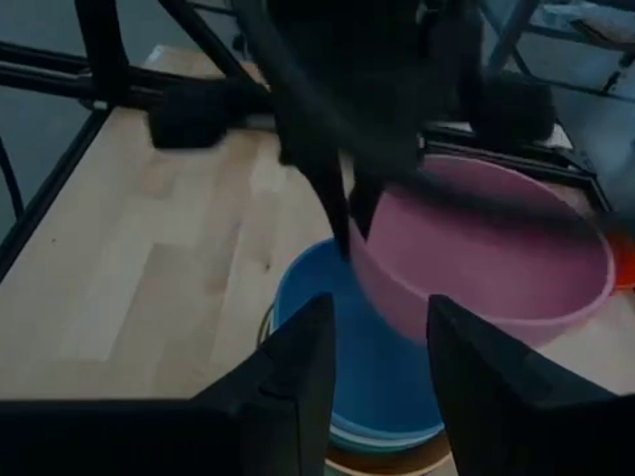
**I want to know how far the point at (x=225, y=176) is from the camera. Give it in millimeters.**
That's 558 mm.

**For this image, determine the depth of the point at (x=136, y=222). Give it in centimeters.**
Roughly 48.8 cm.

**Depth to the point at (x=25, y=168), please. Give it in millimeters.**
The depth is 517 mm.

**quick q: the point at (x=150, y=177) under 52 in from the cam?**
Yep.

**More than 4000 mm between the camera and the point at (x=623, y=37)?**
Nope.

